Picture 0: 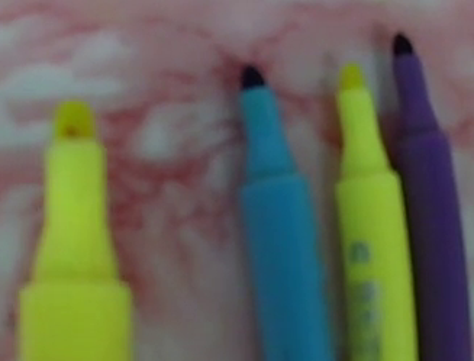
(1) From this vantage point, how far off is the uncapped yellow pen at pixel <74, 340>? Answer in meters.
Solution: 0.076
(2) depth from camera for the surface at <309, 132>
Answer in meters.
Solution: 0.139
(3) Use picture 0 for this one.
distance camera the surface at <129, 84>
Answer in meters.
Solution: 0.132
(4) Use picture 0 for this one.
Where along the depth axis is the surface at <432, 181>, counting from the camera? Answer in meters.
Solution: 0.128
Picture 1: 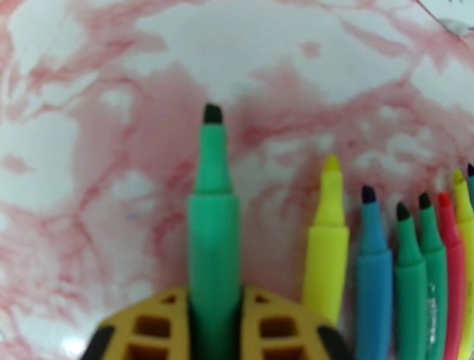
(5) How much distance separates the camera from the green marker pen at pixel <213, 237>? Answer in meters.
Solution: 0.073
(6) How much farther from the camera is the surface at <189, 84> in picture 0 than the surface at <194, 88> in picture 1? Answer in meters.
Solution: 0.030
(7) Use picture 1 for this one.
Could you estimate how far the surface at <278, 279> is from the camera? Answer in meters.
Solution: 0.100
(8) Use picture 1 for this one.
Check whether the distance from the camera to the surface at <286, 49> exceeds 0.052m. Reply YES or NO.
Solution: YES
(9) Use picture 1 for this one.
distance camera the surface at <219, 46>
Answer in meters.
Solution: 0.108
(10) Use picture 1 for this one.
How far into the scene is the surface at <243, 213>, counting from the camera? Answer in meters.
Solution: 0.102
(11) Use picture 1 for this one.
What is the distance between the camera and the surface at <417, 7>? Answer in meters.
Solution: 0.123
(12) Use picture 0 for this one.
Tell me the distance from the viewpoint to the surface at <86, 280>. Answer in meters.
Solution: 0.078
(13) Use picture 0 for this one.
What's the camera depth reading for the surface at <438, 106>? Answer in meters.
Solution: 0.148
